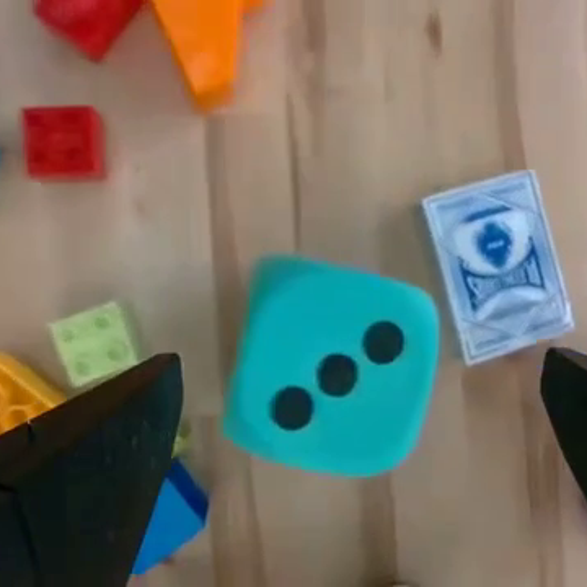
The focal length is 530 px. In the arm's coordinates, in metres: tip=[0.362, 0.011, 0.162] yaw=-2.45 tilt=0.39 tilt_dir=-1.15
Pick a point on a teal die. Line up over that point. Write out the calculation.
Teal die: pixel (331, 388)
Going straight down, the gripper lands at: (323, 343)
Error right in the image: about 0.004 m
Error up in the image: about -0.017 m
Image right, in the arm's axes = (cos(yaw), sin(yaw)) = (cos(-2.45), sin(-2.45)) = (-0.770, -0.638)
Image up, in the arm's axes = (-sin(yaw), cos(yaw)) = (0.638, -0.770)
Move = error right * image right + error up * image up = 0.004 * (-0.770, -0.638) + (-0.017) * (0.638, -0.770) = (-0.014, 0.011) m
New position = tip + move = (0.362, 0.011) + (-0.014, 0.011) = (0.348, 0.022) m
Distance to move = sqrt((-0.014)^2 + 0.011^2) = 0.018 m
Lined up to begin with (within 0.02 m)? 0.018 < 0.02, so yes
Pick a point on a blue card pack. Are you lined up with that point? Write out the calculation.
Blue card pack: pixel (499, 266)
Going straight down, the gripper lands at: (323, 343)
Error right in the image: about 0.102 m
Error up in the image: about 0.036 m
Image right, in the arm's axes = (cos(yaw), sin(yaw)) = (cos(-2.45), sin(-2.45)) = (-0.770, -0.638)
Image up, in the arm's axes = (-sin(yaw), cos(yaw)) = (0.638, -0.770)
Move = error right * image right + error up * image up = 0.102 * (-0.770, -0.638) + 0.036 * (0.638, -0.770) = (-0.056, -0.093) m
New position = tip + move = (0.362, 0.011) + (-0.056, -0.093) = (0.306, -0.082) m
Distance to move = sqrt((-0.056)^2 + (-0.093)^2) = 0.109 m
Lined up (within 0.02 m)? 0.109 >= 0.02, so no
